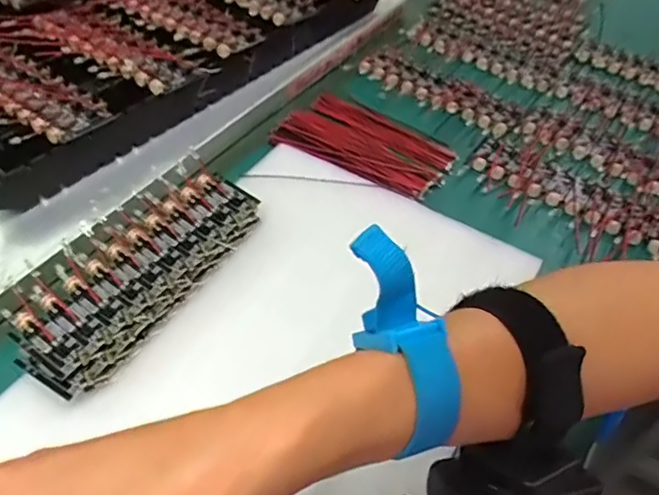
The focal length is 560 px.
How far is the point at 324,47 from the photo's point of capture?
0.536 m

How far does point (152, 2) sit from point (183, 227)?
10.00 inches

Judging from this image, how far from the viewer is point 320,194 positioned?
416mm

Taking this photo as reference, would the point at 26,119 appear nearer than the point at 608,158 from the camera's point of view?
Yes

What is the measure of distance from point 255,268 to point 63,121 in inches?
6.52

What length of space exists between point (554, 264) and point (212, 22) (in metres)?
0.342

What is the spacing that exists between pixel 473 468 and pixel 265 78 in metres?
0.382

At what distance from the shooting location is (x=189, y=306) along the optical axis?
13.48 inches

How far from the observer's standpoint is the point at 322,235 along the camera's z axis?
1.298 ft

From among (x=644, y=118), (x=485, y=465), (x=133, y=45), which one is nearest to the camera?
(x=485, y=465)

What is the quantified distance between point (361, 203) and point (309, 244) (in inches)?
2.09

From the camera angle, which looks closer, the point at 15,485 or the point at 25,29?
the point at 15,485

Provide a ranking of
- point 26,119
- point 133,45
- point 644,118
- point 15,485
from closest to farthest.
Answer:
point 15,485, point 26,119, point 133,45, point 644,118

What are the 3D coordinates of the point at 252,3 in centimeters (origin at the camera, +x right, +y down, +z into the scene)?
(-6.9, -21.9, 50.6)

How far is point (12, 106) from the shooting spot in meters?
0.390

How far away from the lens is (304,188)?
41.8cm

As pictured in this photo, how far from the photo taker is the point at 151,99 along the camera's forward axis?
413mm

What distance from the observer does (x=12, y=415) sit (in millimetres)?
293

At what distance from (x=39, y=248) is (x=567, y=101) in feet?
1.538

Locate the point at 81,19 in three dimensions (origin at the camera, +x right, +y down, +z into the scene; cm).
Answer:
(-20.9, -19.2, 47.4)

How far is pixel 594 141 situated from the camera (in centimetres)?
48.9

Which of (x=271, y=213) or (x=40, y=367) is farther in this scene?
(x=271, y=213)

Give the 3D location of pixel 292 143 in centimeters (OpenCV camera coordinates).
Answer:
(-3.0, -8.5, 46.1)
